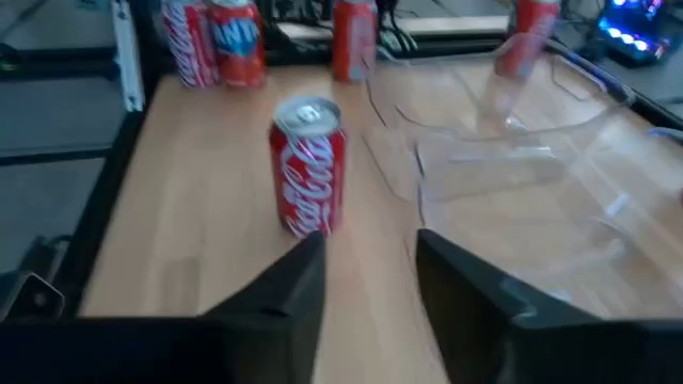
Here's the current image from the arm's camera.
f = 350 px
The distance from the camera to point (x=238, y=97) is 51.7 cm.
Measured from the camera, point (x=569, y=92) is 56.6 cm away.
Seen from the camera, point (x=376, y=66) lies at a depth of 60.4 cm.
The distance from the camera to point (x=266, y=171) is 40.5 cm.
